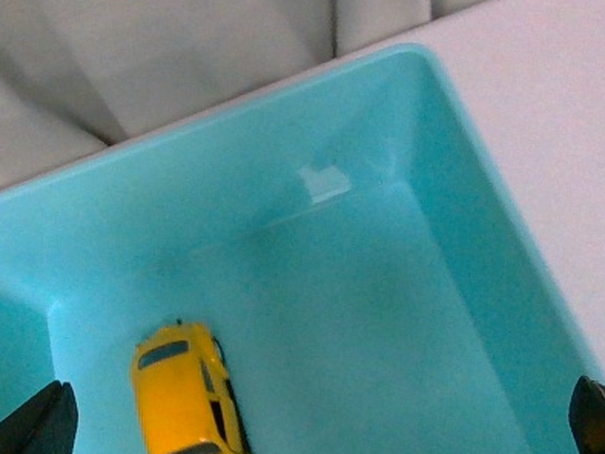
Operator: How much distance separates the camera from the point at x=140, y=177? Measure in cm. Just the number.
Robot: 27.1
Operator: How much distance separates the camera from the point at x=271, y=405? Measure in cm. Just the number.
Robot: 30.6
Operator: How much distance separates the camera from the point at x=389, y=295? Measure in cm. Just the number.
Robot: 32.3
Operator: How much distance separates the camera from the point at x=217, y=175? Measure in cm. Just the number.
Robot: 28.8
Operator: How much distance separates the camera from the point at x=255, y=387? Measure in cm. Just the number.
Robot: 31.1
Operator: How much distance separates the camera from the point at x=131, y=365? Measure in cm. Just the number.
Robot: 30.0
